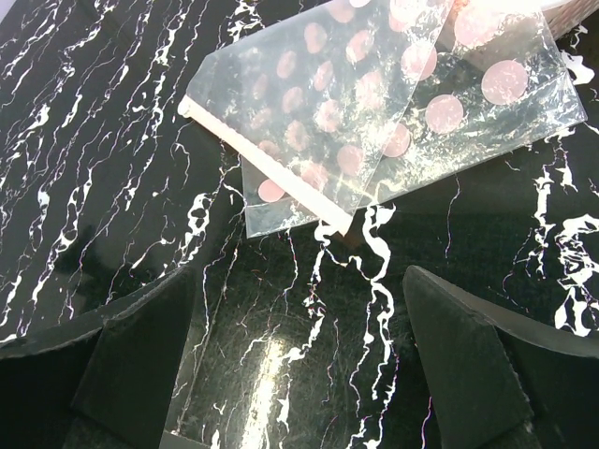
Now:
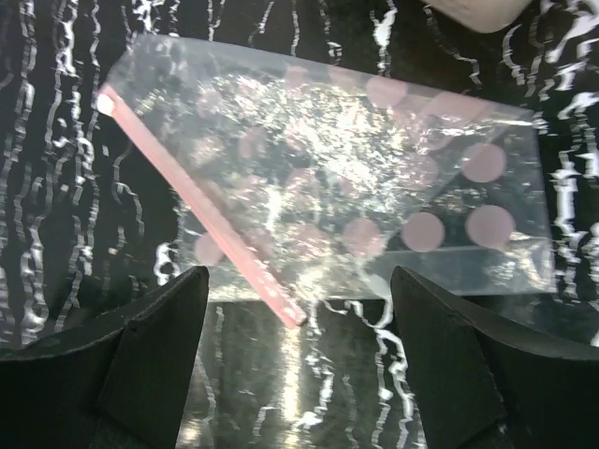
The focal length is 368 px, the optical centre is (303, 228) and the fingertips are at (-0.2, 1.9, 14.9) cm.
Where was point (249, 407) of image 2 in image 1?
[240, 338]
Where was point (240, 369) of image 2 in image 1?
[240, 303]
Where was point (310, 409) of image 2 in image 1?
[297, 345]
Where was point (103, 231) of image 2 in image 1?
[152, 178]
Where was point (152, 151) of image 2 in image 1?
[216, 128]
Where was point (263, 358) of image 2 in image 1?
[264, 296]
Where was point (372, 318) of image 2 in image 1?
[368, 272]
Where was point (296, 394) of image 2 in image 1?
[287, 330]
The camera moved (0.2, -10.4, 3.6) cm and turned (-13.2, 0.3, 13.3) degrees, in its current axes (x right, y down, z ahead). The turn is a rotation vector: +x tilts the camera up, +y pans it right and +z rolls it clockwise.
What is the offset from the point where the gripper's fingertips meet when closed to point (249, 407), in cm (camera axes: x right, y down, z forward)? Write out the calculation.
Same point in image 1: (240, 338)
Lens distortion: small
With the camera's turn undone = (240, 338) rotated by (13.2, -0.3, -13.3) degrees = (257, 262)
Disparity in y = 262 - 407 = -145 px
Pixels from centre = 262 - 228 = 34 px
Depth = (focal length · move down - pixels from centre · move ahead) / disparity = (368 · (-10.4) - 34 · 3.6) / (-145) = (-3827.2 - 122.4) / (-145) = -3949.6 / (-145) = 27.2 cm
Right of the camera ≈ -4.0 cm
Down from the camera ≈ 13.4 cm
Offset = (right, down, depth) - fingertips = (-4.0, 13.4, 27.2) - (-0.2, 1.9, 14.9) = (-3.8, 11.5, 12.3) cm
Between the fingers? no
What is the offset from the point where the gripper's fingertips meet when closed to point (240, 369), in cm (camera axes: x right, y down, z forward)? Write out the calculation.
Same point in image 1: (240, 303)
Lens distortion: small
With the camera's turn undone = (240, 303) rotated by (13.2, -0.3, -13.3) degrees = (248, 230)
Disparity in y = 230 - 369 = -139 px
Pixels from centre = 230 - 228 = 2 px
Depth = (focal length · move down - pixels from centre · move ahead) / disparity = (368 · (-10.4) - 2 · 3.6) / (-139) = (-3827.2 - 7.2) / (-139) = -3834.4 / (-139) = 27.6 cm
Right of the camera = (x - centre x) · depth / focal length = (240 - 303) · 27.6 / 368 = -4.7 cm
Down from the camera = (y - centre y) · depth / focal length = (369 - 228) · 27.6 / 368 = 10.6 cm
Offset = (right, down, depth) - fingertips = (-4.7, 10.6, 27.6) - (-0.2, 1.9, 14.9) = (-4.5, 8.7, 12.7) cm
Between the fingers? no
